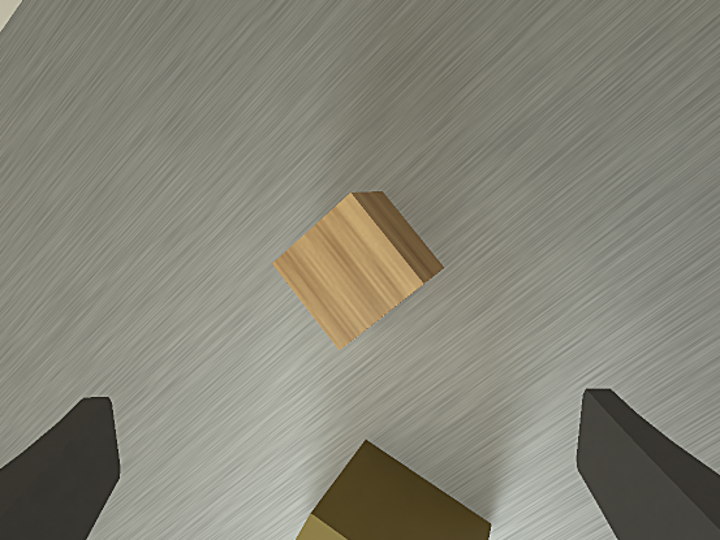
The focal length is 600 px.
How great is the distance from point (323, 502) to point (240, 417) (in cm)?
5.3

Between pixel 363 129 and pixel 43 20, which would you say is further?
pixel 43 20

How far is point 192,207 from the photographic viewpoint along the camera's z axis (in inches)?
6.91

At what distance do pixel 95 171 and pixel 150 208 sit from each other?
0.023m

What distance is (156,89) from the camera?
174 millimetres

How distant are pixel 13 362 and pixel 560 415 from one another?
0.178 m

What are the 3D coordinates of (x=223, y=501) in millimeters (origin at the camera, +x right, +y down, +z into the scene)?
(-42, 72, 186)

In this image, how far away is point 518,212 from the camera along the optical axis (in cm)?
14.7

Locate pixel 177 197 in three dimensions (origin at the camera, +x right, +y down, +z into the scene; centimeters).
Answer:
(-5.4, -2.2, 17.7)

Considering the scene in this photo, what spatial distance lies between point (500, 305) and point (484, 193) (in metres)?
0.029

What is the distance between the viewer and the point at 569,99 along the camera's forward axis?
140mm

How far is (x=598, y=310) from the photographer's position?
14.5cm

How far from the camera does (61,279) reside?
194 millimetres

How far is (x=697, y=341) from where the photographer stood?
13.9 cm

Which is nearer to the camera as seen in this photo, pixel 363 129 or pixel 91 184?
pixel 363 129

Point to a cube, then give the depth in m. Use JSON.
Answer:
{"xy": [357, 264], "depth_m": 0.134}

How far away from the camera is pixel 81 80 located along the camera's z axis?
18.2cm
